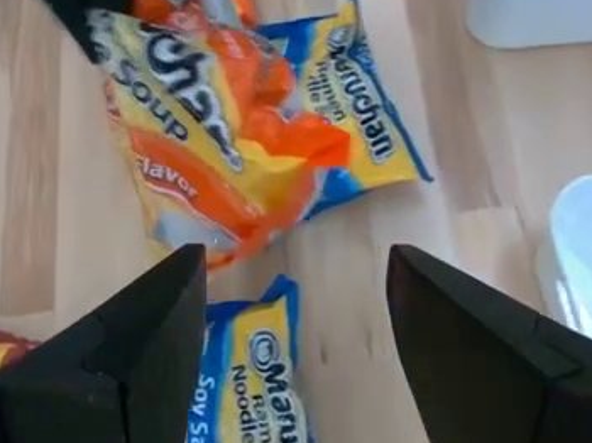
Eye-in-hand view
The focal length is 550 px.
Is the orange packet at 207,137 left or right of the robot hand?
Relative to my fingers, the orange packet at 207,137 is on my left.
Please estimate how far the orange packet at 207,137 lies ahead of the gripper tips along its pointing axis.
The approach depth from the fingertips to the orange packet at 207,137 is about 3.6 cm.
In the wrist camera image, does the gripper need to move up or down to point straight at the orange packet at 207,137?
To be aimed dead at the orange packet at 207,137, I should move in my camera view up.
